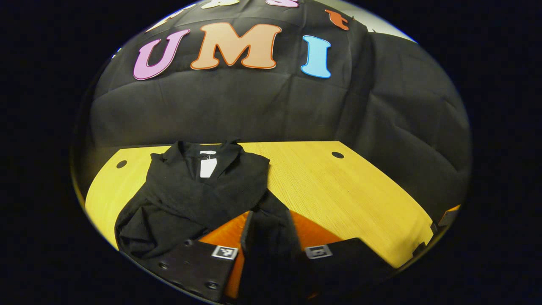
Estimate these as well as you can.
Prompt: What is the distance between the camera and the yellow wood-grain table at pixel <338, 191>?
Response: around 11.6in

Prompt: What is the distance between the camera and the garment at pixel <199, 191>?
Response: around 9.3in

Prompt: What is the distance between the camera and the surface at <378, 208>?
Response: around 9.1in

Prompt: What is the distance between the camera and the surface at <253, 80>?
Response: around 17.3in

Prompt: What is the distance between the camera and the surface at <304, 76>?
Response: around 17.8in

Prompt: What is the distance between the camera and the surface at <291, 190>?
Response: around 11.6in

